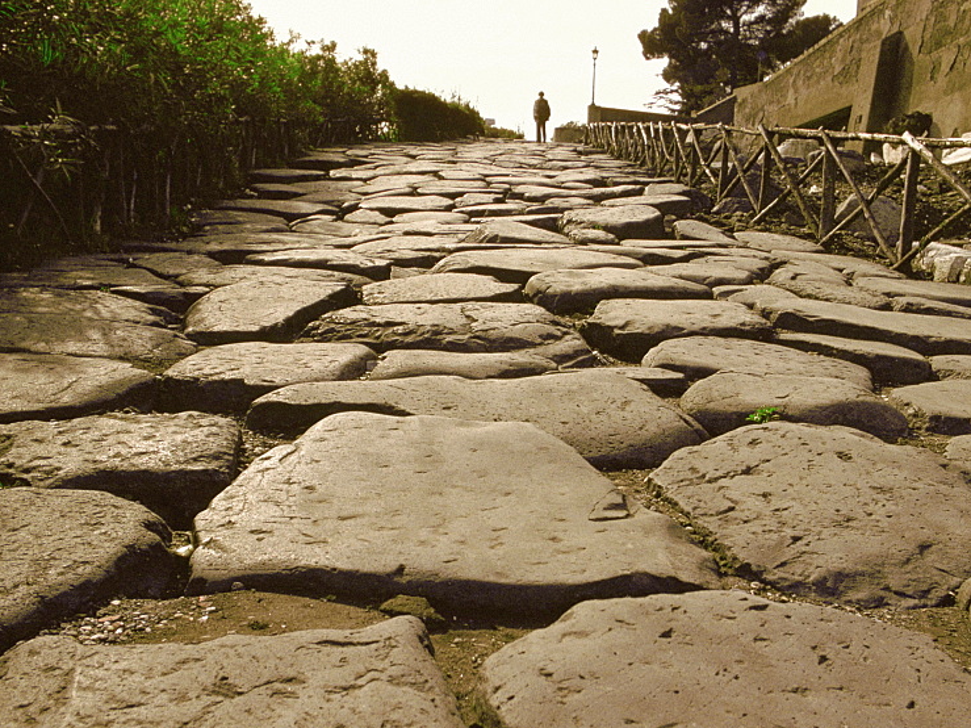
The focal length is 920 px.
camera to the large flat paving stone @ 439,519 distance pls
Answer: 124.8 cm
